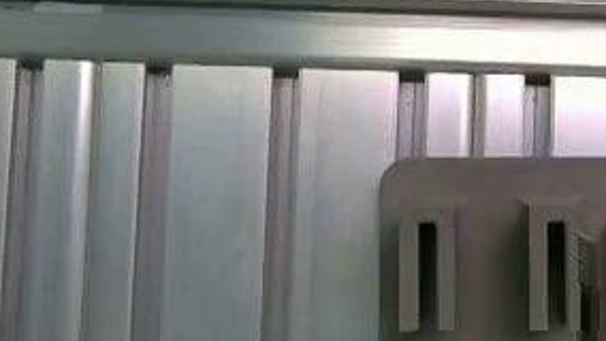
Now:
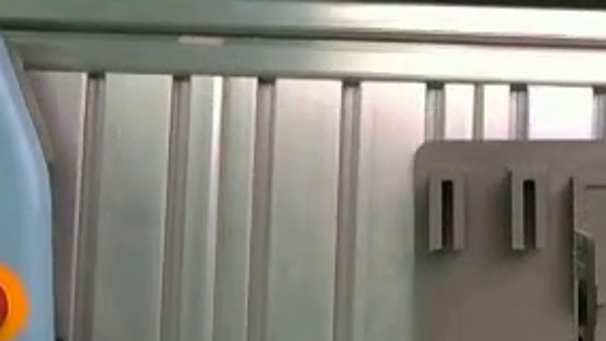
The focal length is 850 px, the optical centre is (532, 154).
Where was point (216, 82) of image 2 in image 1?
[83, 69]
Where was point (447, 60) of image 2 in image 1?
[431, 39]
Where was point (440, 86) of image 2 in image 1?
[420, 76]
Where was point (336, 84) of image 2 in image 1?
[263, 72]
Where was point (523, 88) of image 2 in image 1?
[545, 80]
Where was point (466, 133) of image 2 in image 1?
[458, 147]
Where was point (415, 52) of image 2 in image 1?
[383, 26]
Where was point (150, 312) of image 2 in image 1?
out of view
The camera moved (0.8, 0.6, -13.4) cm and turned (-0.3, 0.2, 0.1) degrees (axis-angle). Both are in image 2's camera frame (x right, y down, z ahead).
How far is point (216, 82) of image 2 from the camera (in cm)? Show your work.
In image 1: (83, 69)
Lens distortion: small
Without the rotation = (83, 69) rotated by (0.3, -0.2, -0.1) degrees = (79, 65)
Parallax in x = 79 - 216 = -137 px
Pixels from centre = 79 - 532 = -453 px
Depth = (focal length · move right - pixels from centre · move ahead) / parallax = (850 · 0.8 - (-453) · (-13.4)) / (-137) = (680 - 6070.2) / (-137) = -5390.2 / (-137) = 39.3 cm
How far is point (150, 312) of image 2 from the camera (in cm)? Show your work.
In image 1: out of view, so can't triangulate
Estimated depth ≈ 38.7 cm
